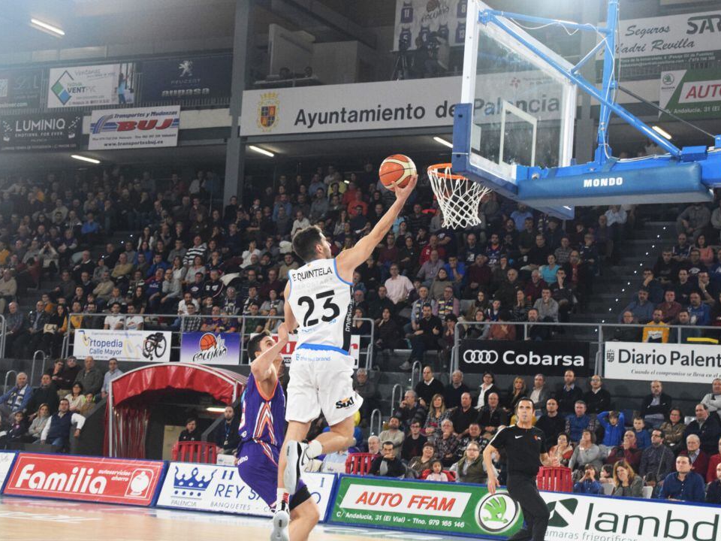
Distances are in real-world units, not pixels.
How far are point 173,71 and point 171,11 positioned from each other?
3597mm

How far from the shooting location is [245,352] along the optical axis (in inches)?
829

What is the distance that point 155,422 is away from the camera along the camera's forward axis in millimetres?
20878

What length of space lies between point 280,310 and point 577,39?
8824 millimetres

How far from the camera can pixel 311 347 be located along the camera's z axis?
707cm

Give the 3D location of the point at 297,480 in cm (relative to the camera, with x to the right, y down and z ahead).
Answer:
(-43, 141, 677)

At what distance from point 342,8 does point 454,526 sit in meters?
19.2

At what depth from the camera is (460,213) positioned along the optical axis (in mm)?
13181

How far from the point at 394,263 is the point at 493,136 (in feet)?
34.0

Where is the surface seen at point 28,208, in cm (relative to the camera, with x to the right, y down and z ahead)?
(-983, -183, 2975)

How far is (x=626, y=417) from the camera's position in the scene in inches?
650

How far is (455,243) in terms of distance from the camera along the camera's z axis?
21.3 m

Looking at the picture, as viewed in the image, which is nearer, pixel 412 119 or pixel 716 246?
pixel 716 246

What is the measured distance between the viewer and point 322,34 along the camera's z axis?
29.8 metres

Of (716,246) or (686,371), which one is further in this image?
(716,246)

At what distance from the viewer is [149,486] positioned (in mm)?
16056

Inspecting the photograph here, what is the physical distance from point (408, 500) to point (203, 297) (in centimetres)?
972

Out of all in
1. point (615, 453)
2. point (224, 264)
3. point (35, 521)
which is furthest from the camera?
point (224, 264)

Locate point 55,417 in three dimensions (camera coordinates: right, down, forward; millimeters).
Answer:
(-5857, 2817, 19289)

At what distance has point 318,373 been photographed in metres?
7.00

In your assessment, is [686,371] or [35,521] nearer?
[35,521]

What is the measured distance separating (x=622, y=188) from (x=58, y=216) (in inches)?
865

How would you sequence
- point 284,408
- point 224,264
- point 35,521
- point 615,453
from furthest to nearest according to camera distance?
point 224,264, point 615,453, point 35,521, point 284,408
